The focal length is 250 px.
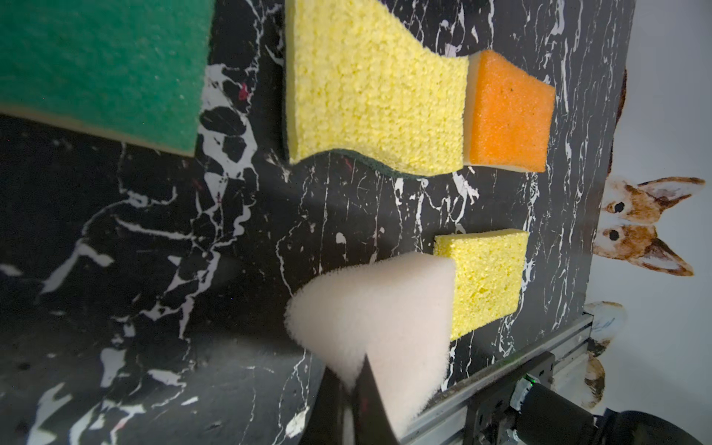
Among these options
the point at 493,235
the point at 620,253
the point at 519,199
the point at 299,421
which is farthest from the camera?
the point at 620,253

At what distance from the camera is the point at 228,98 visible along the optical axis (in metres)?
0.10

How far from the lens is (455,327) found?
0.19 metres

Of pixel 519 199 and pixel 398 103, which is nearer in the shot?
pixel 398 103

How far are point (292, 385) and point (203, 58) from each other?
0.490 ft

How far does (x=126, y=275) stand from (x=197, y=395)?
0.06m

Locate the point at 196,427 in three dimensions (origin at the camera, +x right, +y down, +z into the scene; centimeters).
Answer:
(-6.9, 9.0, 11.4)

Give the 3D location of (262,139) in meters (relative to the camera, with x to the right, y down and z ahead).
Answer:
(-0.039, -0.033, 0.114)

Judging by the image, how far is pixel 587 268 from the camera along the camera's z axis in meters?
0.41

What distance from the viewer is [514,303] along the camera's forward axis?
243 mm

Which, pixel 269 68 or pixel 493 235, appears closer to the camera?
pixel 269 68

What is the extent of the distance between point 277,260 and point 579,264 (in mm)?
474

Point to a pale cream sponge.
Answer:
(378, 315)

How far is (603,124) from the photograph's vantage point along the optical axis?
0.36 m

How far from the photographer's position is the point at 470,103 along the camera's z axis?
17.0cm

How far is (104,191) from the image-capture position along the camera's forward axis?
0.288 ft

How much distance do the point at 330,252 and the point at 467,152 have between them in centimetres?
11.7

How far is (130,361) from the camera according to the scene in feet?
0.32
